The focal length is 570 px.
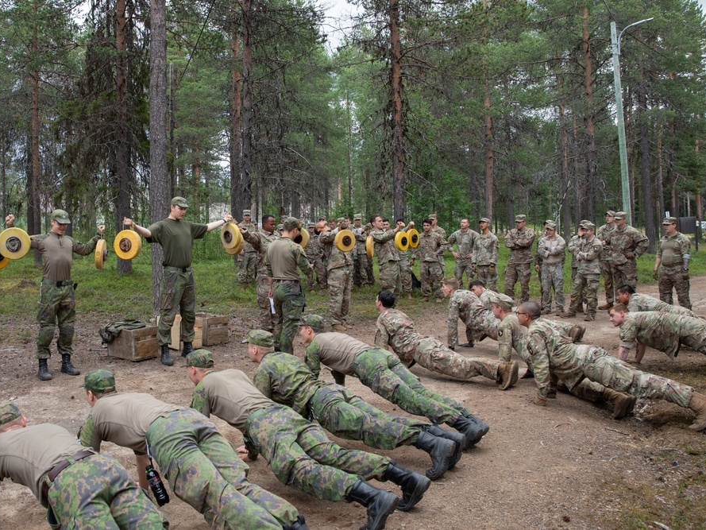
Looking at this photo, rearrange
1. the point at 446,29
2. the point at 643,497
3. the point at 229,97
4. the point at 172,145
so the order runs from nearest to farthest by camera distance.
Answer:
the point at 643,497, the point at 446,29, the point at 229,97, the point at 172,145

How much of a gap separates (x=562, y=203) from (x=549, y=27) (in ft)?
34.4

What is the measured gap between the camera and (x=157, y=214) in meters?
10.8

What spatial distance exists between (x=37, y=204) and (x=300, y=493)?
19900 mm

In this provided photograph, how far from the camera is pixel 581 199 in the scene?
105ft

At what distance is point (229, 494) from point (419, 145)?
675 inches

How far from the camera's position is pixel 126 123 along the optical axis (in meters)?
16.2

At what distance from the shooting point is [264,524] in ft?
12.1

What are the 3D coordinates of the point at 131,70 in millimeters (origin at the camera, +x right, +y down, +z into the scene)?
(-6355, -5579, 16082)

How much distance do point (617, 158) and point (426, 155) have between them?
1680cm

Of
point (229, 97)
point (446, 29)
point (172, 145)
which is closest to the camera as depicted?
point (446, 29)

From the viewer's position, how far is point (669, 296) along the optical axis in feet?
39.6

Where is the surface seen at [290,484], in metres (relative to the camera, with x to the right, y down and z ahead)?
(-0.51, 1.78, 4.58)

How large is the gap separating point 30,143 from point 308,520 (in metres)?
22.5

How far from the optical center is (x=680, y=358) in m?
9.31

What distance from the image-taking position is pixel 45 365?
26.2 ft

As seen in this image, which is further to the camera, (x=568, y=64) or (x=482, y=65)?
(x=568, y=64)

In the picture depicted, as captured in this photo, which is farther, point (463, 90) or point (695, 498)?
point (463, 90)

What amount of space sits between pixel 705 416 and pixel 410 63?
13.5 m

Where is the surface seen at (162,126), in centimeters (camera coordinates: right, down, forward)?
(-373, -271, 1100)

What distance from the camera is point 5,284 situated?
15.8 meters

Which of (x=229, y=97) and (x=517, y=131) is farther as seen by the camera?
(x=517, y=131)

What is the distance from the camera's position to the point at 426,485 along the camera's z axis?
14.8 ft
